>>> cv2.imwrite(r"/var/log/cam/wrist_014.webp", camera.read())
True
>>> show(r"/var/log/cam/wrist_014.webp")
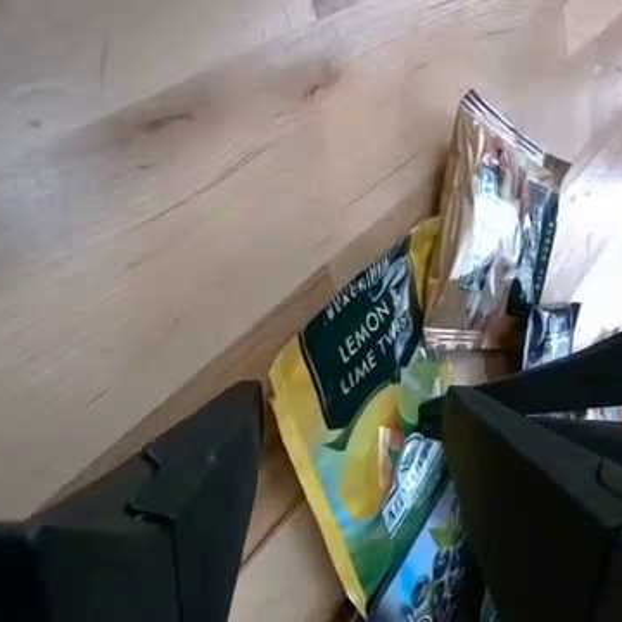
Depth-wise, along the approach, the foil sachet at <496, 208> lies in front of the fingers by five centimetres.
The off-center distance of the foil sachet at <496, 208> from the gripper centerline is four centimetres to the right.
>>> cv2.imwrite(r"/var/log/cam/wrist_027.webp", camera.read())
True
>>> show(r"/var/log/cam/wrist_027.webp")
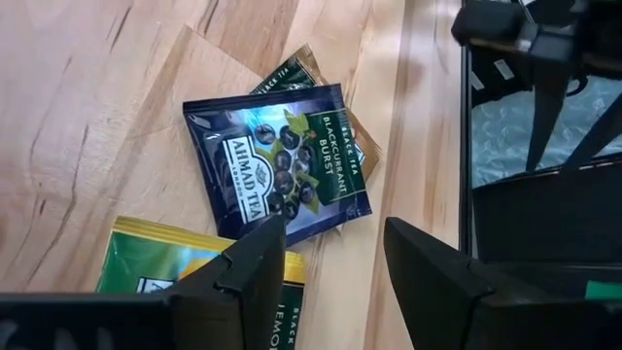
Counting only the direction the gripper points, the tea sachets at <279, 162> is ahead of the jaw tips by three centimetres.
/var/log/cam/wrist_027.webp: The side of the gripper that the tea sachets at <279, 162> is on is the left.
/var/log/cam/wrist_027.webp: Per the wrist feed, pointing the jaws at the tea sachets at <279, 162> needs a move up.
